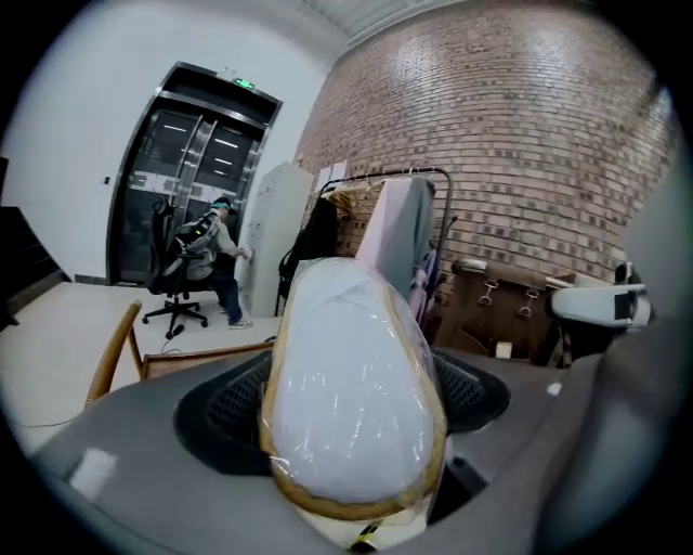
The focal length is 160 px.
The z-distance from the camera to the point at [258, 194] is 204.8 centimetres.
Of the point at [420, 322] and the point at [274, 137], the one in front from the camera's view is the point at [420, 322].
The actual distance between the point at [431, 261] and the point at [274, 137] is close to 302.4 centimetres.
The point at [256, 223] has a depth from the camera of 189.9 centimetres.
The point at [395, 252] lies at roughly 55.6 centimetres from the camera.
